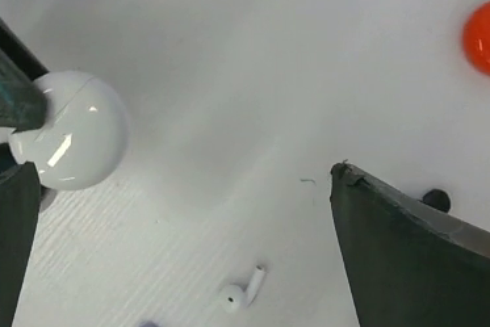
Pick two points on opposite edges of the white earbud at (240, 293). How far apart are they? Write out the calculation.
Actual size ~ 3.0 cm
Endpoints: (222, 306), (263, 278)
Size in the image = sqrt((263 - 222)**2 + (306 - 278)**2) = 50 px
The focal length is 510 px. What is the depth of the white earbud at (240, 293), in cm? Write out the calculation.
Distance from the camera = focal length * actual size / size in the image = 510 * 3.0 / 50 = 30.6 cm
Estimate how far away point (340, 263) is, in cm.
30.5
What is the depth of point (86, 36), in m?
0.35
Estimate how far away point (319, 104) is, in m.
0.32
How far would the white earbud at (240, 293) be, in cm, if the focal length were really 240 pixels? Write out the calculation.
Distance from the camera = focal length * actual size / size in the image = 240 * 3.0 / 50 = 14.4 cm
